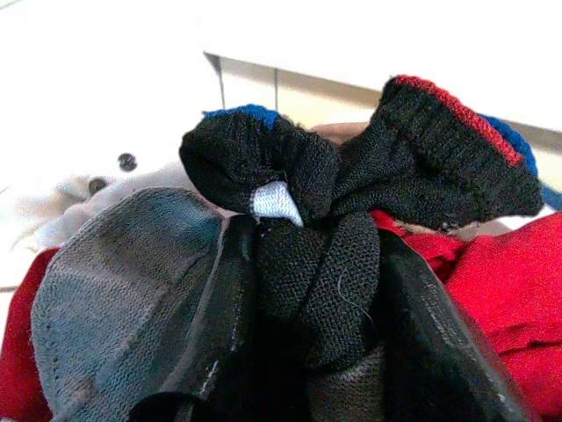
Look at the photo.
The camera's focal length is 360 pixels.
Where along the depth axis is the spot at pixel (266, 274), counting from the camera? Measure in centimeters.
7.4 cm.
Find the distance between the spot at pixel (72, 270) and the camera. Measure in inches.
3.6 in.
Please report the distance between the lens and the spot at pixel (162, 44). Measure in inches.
11.1 in.
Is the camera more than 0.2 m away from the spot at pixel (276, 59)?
Yes.
